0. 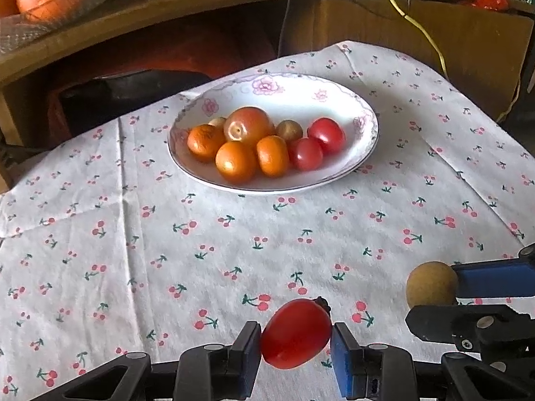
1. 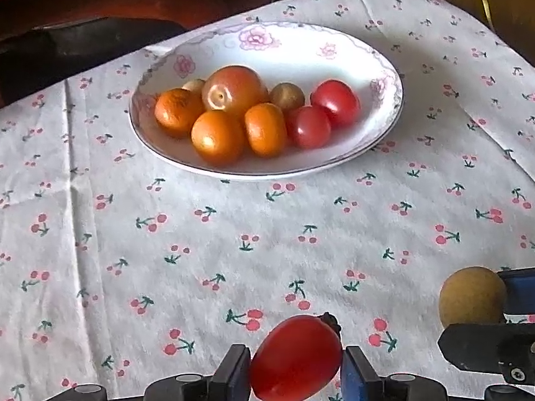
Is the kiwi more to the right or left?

right

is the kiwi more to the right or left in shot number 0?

right

